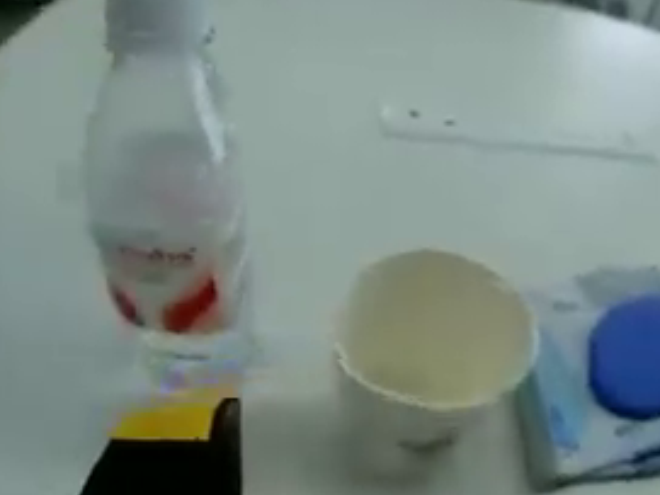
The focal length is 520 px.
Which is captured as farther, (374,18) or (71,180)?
(374,18)

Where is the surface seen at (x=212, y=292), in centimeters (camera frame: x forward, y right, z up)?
(16.9, -4.0, -1.5)

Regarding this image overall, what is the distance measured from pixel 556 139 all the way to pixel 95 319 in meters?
0.41

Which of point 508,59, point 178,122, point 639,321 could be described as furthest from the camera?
point 508,59

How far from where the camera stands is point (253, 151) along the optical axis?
38.1 cm

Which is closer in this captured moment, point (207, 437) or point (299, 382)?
point (207, 437)

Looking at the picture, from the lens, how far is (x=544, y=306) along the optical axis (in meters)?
0.27

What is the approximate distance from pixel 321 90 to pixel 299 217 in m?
0.18

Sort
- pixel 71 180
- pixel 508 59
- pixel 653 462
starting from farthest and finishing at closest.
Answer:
pixel 508 59 > pixel 71 180 > pixel 653 462

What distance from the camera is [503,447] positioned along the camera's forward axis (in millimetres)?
219

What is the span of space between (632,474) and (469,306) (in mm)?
124

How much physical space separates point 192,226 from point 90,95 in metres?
0.35

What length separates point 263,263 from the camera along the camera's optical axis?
0.30 m

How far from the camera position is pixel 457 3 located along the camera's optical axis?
761 mm

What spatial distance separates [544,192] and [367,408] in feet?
0.92

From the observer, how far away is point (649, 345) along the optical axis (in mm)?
243

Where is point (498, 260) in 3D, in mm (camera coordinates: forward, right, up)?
(315, 106, -9)

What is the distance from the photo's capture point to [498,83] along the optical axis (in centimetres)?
52.6

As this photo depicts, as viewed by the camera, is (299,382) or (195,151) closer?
(195,151)

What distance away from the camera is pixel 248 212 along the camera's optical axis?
0.33m

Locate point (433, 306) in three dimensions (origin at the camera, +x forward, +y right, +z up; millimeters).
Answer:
(197, 39, -23)

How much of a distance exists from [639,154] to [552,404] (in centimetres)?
34.5

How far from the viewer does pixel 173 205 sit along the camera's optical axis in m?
0.14
